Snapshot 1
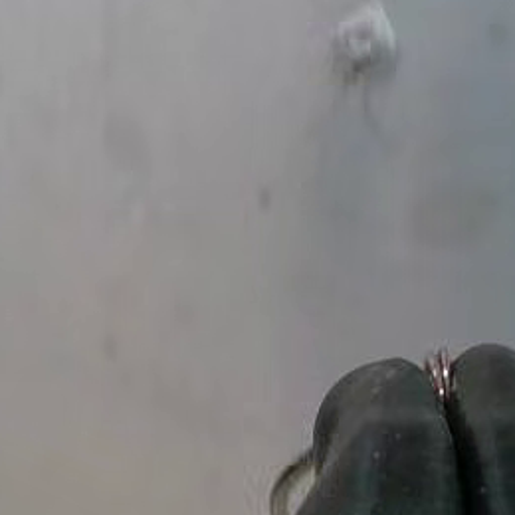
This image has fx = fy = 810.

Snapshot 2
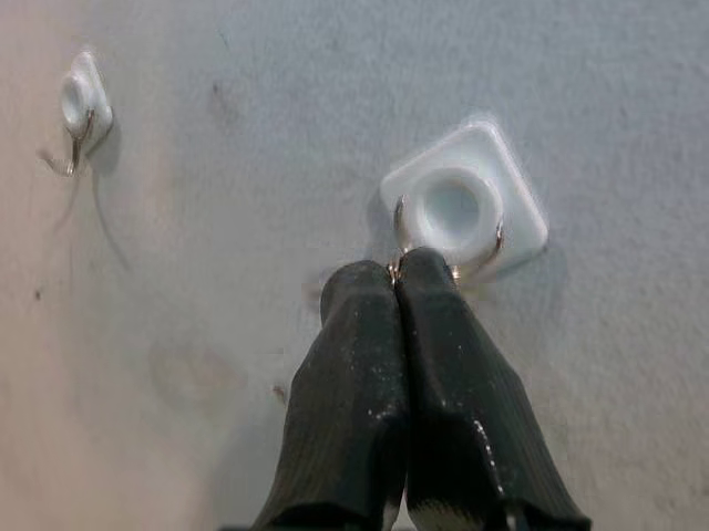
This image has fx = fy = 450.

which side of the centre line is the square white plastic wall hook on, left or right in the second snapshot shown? Right.
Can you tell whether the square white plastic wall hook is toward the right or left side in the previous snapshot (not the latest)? Right.
